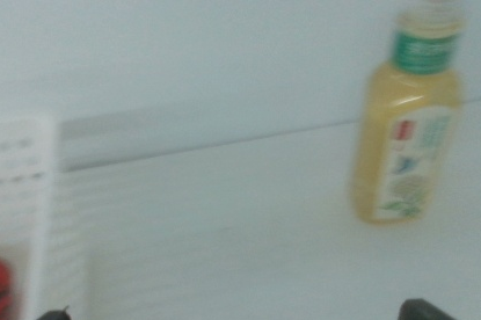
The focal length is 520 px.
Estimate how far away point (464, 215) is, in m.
0.46
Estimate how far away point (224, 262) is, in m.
0.45
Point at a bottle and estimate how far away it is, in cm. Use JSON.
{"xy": [414, 93], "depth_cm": 34.6}
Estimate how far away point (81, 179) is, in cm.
53.8
